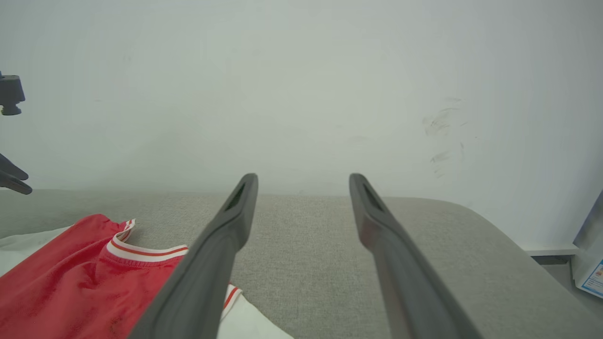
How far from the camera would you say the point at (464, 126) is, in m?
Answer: Estimated at 0.541m.
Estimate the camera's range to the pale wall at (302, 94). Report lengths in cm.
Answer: That's 52.7cm.
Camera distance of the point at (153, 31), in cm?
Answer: The depth is 48.7cm.
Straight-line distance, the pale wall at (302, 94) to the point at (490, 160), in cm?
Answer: They're about 50.6cm apart.
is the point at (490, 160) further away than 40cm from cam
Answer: Yes
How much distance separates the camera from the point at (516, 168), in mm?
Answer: I'd say 579mm.
